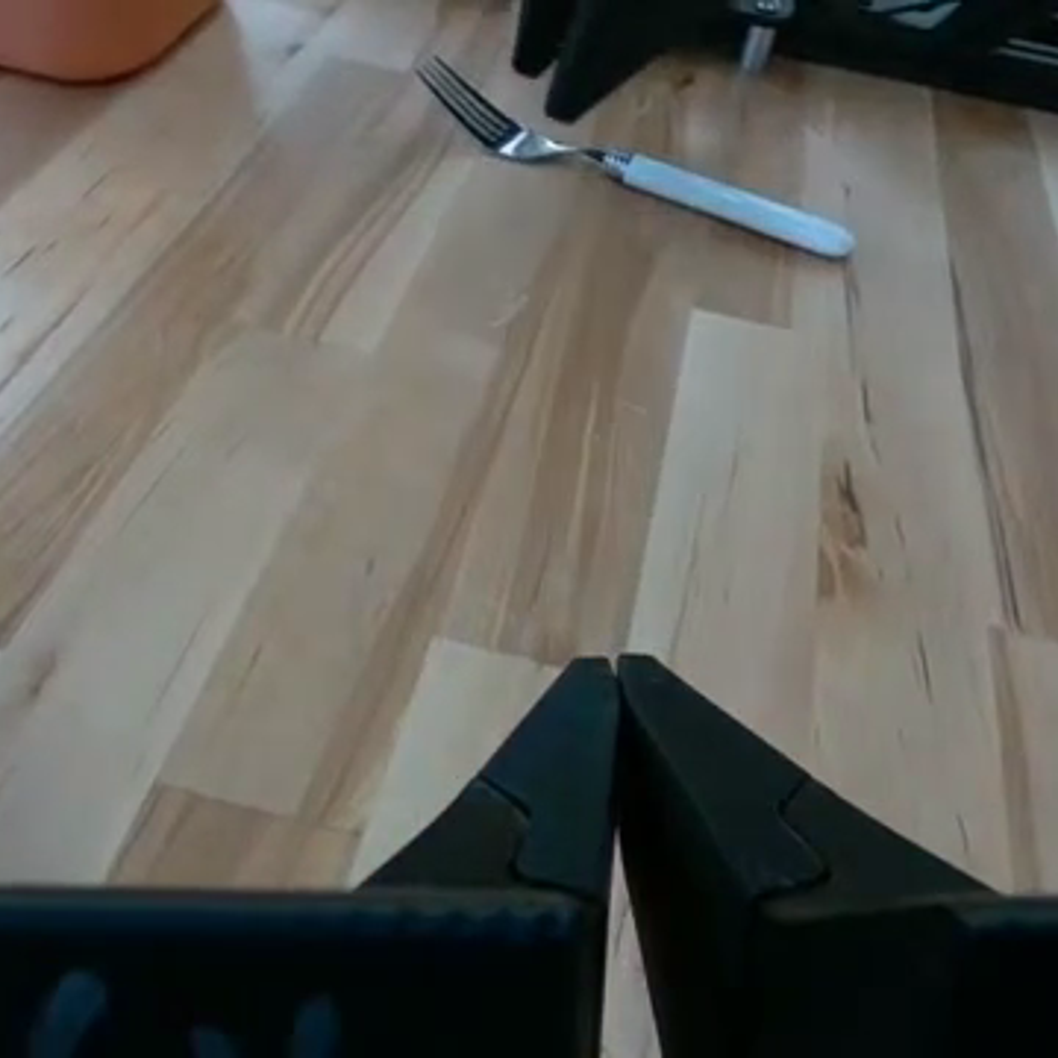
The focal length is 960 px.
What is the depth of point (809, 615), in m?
0.234
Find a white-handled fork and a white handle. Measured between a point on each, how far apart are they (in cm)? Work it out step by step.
White-handled fork: at (512, 142), depth ≈ 35.7 cm
White handle: at (689, 189), depth ≈ 33.9 cm
Gap across the image ≈ 6.8 cm
Depth gap = 35.7 - 33.9 = 1.8 cm
Straight-line distance = √(gap across the image² + depth gap²) = √(6.8² + 1.8²) = 7.0 cm
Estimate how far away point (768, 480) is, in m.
0.262
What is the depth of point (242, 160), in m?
0.335
